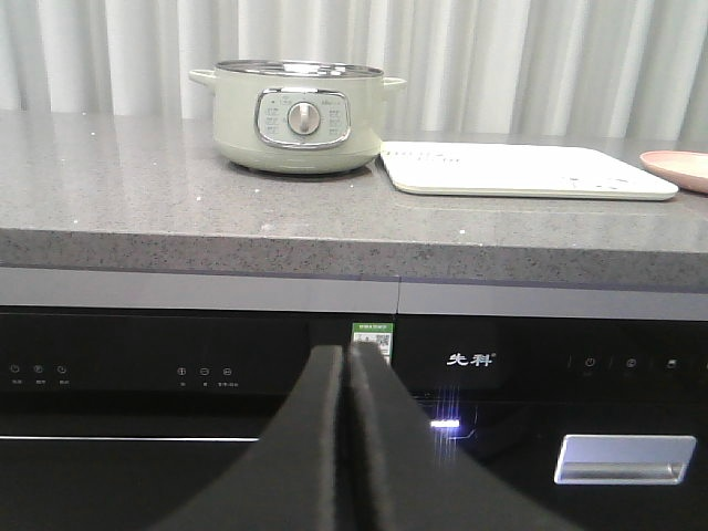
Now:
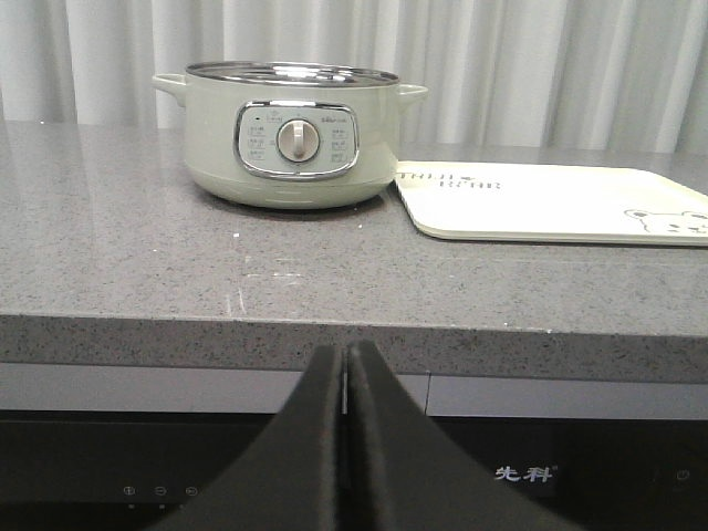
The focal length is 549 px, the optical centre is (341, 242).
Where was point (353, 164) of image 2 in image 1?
[346, 137]
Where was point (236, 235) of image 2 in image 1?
[257, 190]
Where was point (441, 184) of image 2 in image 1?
[419, 159]
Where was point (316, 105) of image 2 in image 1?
[318, 91]
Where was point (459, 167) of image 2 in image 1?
[434, 146]
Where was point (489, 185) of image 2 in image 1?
[457, 160]
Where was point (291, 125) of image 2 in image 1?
[298, 106]
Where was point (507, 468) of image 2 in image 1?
[458, 355]
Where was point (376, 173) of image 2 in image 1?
[364, 146]
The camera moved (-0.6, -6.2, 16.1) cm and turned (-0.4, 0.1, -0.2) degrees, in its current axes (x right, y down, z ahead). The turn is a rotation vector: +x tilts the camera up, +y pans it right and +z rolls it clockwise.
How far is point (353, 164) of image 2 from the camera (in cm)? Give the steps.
In image 1: (346, 137)
Lens distortion: small
Corrected for the turn = (346, 137) rotated by (0.4, -0.1, 0.2) degrees = (345, 133)
Shift in y = 133 - 164 = -31 px
Pixels from centre = 133 - 242 = -109 px
Depth = (focal length * move down - pixels from centre * move ahead) / shift = (549 * (-6.2) - (-109) * 16.1) / (-31) = (-3403.8 - (-1754.9)) / (-31) = -1648.9 / (-31) = 53.2 cm
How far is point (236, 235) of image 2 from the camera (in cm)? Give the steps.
In image 1: (257, 190)
Lens distortion: small
Corrected for the turn = (257, 190) rotated by (0.4, -0.1, 0.2) degrees = (256, 186)
Shift in y = 186 - 235 = -49 px
Pixels from centre = 186 - 242 = -56 px
Depth = (focal length * move down - pixels from centre * move ahead) / shift = (549 * (-6.2) - (-56) * 16.1) / (-49) = (-3403.8 - (-901.6)) / (-49) = -2502.2 / (-49) = 51.1 cm
